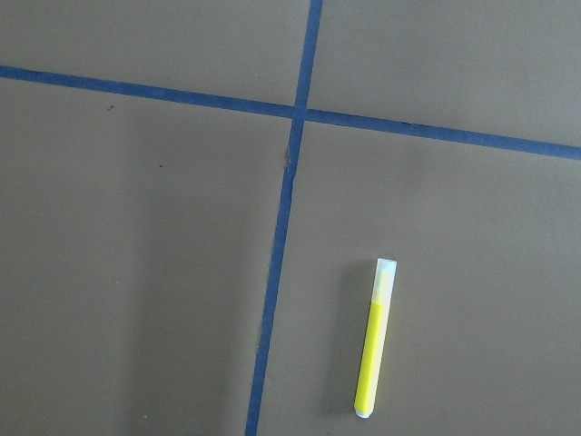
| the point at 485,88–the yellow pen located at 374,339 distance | 23 centimeters |
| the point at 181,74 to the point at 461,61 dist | 23 centimeters |
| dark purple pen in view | false |
